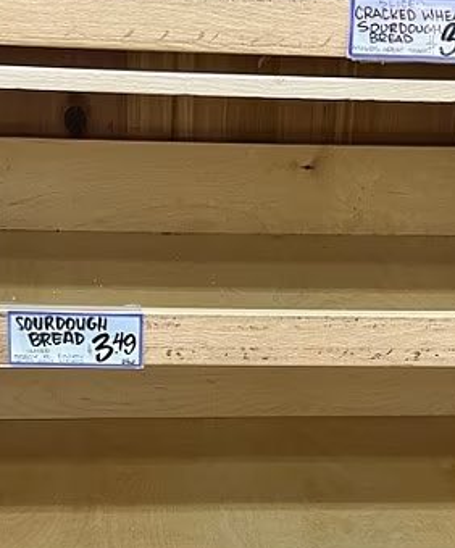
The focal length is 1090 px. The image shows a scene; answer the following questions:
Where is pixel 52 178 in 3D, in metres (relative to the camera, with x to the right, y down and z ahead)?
(-0.25, -0.14, 1.58)

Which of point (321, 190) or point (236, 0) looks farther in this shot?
point (321, 190)

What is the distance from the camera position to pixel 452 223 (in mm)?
1654

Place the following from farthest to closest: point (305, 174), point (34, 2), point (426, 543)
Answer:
1. point (305, 174)
2. point (426, 543)
3. point (34, 2)

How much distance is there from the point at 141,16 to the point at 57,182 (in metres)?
0.57

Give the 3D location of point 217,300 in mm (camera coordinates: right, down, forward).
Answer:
(-13, 33, 1318)

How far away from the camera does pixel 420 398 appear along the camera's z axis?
1.73 metres

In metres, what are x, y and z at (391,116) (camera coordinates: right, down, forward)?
(0.25, -0.24, 1.68)

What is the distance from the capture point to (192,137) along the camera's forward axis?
165 cm

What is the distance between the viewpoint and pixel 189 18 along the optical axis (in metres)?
1.05

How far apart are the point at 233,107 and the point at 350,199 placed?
22cm

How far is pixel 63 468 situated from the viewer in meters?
1.53

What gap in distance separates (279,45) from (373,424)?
0.79m

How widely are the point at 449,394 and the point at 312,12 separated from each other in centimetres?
85

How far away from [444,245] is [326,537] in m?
0.48

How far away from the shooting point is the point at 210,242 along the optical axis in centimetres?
156

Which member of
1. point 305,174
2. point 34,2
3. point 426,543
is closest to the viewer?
point 34,2

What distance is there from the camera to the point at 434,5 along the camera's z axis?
3.53ft

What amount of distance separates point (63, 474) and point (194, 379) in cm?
27

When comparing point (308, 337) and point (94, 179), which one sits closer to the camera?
point (308, 337)

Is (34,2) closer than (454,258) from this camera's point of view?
Yes

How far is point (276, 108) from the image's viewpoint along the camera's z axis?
5.39 ft

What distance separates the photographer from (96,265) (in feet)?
4.74
